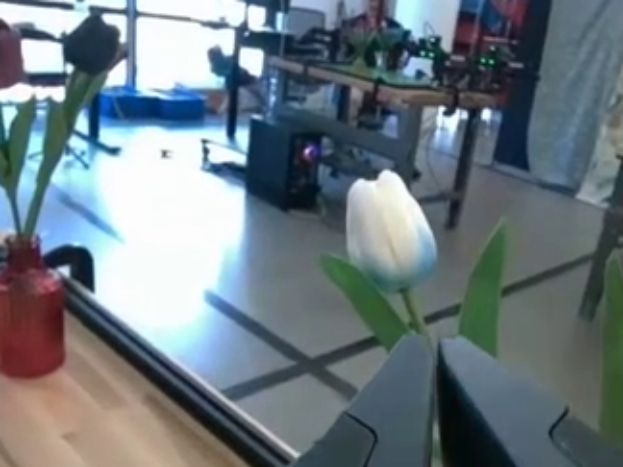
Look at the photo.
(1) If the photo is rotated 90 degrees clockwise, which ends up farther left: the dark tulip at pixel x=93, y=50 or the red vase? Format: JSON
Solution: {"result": "the red vase"}
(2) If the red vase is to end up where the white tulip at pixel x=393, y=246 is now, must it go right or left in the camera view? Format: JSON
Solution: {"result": "right"}
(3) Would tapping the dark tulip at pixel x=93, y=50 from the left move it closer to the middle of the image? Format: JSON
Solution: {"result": "yes"}
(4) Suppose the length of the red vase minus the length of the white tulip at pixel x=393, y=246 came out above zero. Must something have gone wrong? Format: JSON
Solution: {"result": "no"}
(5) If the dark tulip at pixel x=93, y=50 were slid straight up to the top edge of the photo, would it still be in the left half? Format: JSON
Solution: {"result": "yes"}
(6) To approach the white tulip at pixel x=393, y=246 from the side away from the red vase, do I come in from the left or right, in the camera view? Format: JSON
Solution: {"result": "right"}
